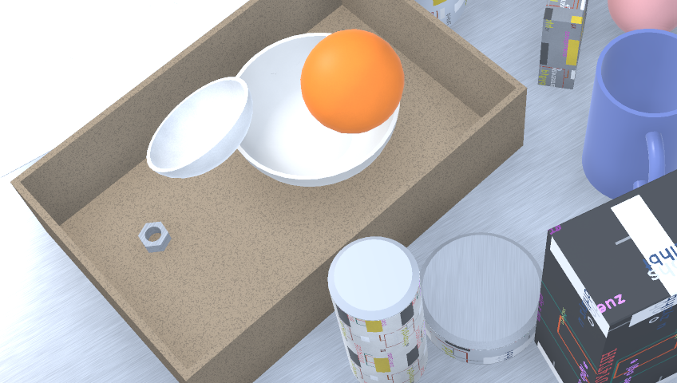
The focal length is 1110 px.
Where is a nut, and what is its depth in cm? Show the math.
Position in the image: (151, 230)
Edges: (145, 223), (164, 250)
Apparent size = √((164 - 145)² + (250 - 223)²) = 33 px
Actual size ≈ 2.5 cm
Distance from the camera = focal length · actual size / apparent size = 1110 · 2.5 / 33 = 84.1 cm
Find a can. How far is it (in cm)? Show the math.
Position in the image: (481, 298)
Edges: (481, 232), (481, 364)
Apparent size = 364 - 232 = 132 px
Actual size ≈ 8.8 cm
Distance from the camera = focal length · actual size / apparent size = 1110 · 8.8 / 132 = 74.0 cm
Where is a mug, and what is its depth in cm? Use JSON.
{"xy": [623, 129], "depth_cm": 71.1}
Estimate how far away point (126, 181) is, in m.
0.84
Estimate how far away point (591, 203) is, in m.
0.79
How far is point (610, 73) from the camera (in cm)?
74.9
